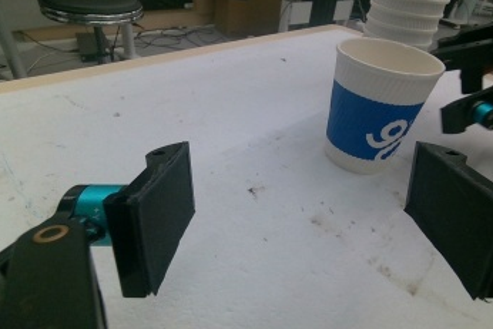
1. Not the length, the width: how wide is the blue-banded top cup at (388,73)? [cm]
6 centimetres
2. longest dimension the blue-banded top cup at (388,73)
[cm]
11 centimetres
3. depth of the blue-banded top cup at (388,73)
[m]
0.20 metres
